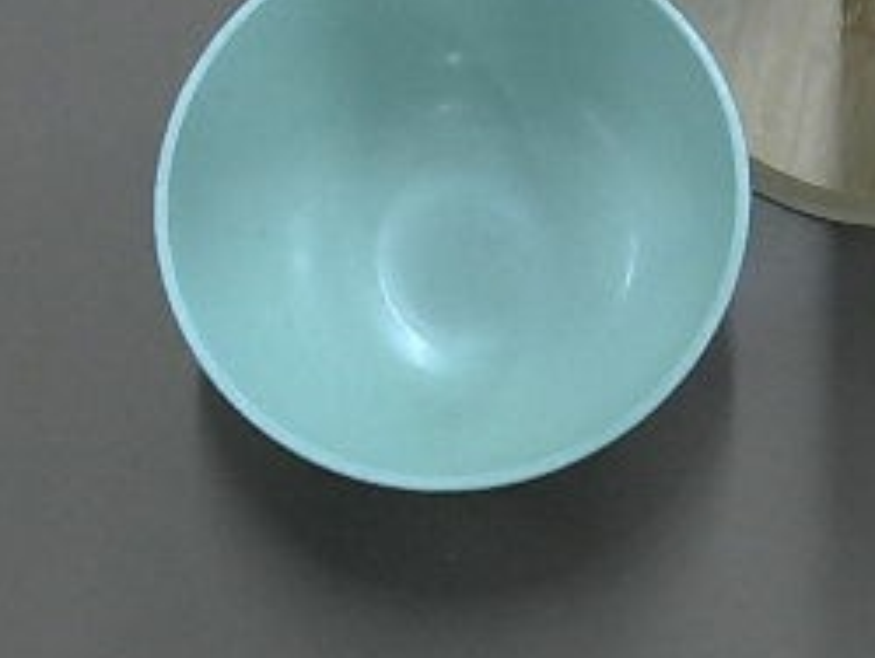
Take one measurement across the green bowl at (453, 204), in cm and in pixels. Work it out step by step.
Actual span: about 13.3 cm
Opposite edges: (155, 203), (747, 203)
Apparent span = 747 - 155 = 592 px
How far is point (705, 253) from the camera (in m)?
0.373
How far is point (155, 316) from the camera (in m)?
0.419
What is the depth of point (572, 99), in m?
0.404
